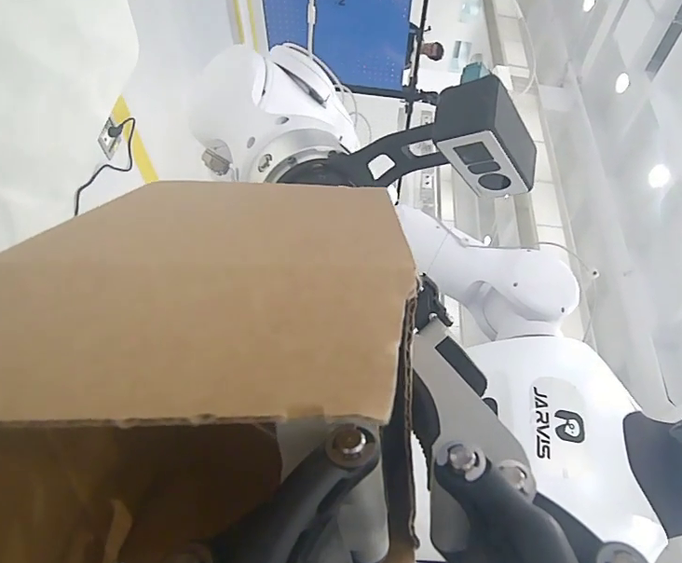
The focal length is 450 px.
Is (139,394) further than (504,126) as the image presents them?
No

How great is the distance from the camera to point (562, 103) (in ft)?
20.913

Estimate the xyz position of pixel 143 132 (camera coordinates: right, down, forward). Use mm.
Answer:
(-784, -587, 1982)

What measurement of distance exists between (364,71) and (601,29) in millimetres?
4591

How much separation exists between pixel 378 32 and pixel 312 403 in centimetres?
341.9

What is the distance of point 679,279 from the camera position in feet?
14.057

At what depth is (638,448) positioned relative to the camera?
0.400 m

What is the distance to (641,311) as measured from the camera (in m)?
4.588

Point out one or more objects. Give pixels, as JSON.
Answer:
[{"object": "carton wall", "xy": [118, 310]}]

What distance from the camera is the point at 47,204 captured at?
484mm

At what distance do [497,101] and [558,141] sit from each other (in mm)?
7073

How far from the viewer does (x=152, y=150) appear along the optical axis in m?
2.080

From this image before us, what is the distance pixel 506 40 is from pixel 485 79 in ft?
27.771

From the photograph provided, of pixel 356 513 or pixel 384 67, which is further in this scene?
pixel 384 67

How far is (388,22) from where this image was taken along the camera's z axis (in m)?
3.019

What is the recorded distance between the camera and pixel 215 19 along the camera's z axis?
279.1 cm

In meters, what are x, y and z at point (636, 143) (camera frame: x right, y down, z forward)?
(3.592, -1.729, 5.184)

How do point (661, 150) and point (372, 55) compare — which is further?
point (661, 150)
